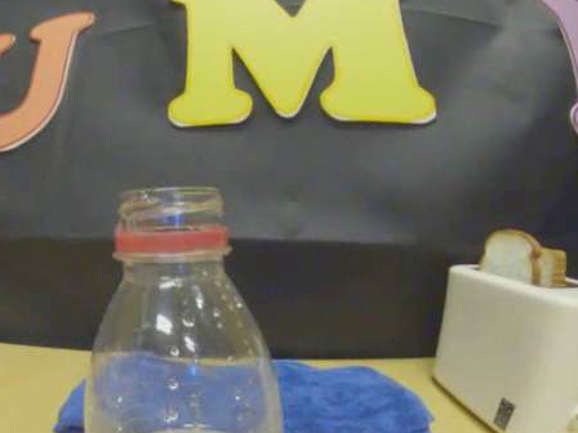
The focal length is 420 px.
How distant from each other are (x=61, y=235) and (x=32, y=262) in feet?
0.25

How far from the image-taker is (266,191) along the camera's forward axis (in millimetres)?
530

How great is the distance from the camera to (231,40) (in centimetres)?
55.1

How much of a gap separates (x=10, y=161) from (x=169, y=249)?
62.6 centimetres

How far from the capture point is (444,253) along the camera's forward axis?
51.4cm

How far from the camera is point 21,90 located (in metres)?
0.58

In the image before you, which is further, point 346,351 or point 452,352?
point 346,351

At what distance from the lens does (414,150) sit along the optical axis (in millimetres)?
517

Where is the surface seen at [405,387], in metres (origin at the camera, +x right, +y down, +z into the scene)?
(0.154, 0.226, 0.455)

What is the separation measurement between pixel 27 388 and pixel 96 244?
244 millimetres

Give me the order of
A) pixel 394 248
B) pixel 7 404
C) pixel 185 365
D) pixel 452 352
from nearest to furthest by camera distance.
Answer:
pixel 185 365 → pixel 7 404 → pixel 452 352 → pixel 394 248

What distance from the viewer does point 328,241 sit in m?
0.52

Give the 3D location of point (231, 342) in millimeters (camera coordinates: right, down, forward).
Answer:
(-14, 36, 99)

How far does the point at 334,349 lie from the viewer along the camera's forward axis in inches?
21.39

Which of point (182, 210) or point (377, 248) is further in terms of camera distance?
point (377, 248)

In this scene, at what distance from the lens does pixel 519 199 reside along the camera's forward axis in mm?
500

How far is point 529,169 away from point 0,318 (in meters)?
0.86

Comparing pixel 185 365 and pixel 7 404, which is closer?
pixel 185 365

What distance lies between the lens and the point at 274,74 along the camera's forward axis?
54.3cm

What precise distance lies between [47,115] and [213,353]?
632 mm

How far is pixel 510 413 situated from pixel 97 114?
67.3 centimetres

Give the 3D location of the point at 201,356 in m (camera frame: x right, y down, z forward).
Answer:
(-0.021, 0.038, 0.093)

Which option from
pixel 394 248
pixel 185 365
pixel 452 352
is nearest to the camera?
pixel 185 365
